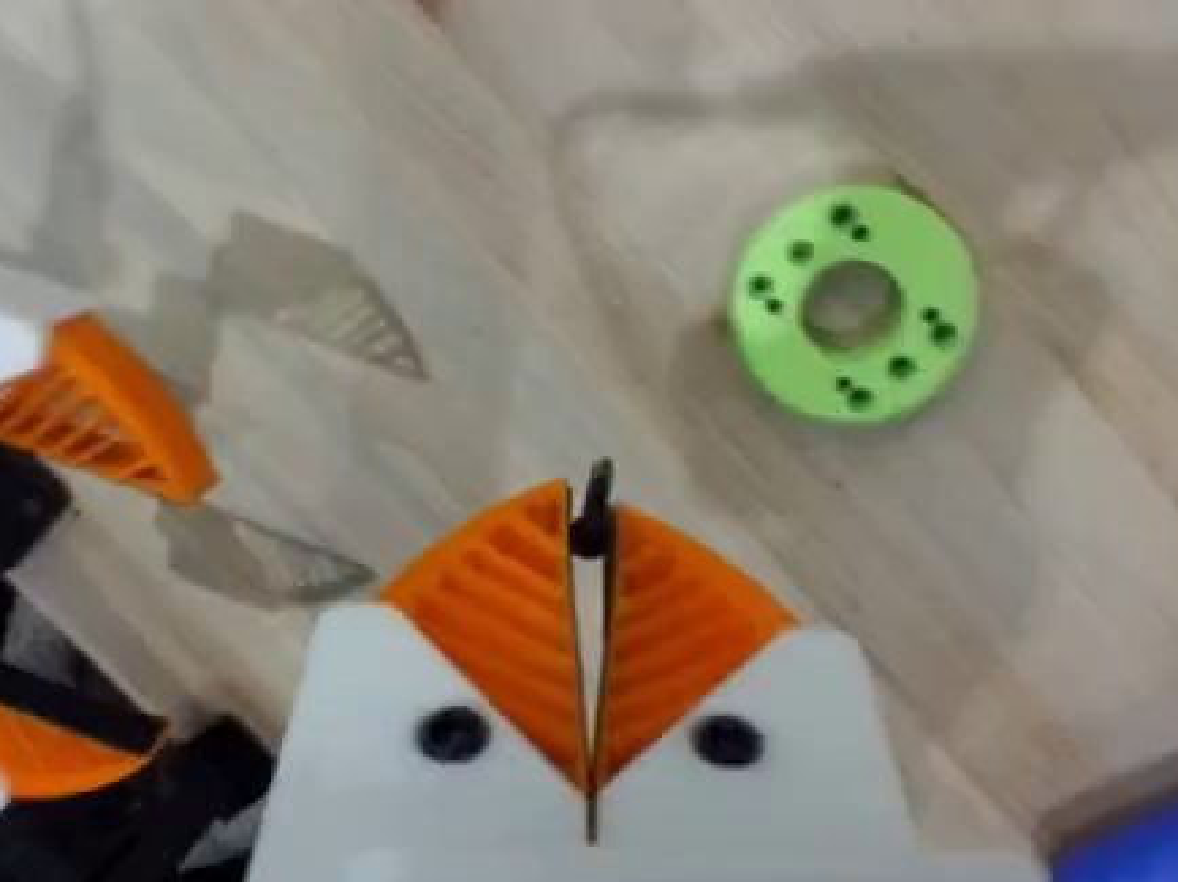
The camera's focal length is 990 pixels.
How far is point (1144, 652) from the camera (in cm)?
41.2
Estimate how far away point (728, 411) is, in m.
0.413
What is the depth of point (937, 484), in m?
0.407
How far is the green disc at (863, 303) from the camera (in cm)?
35.7
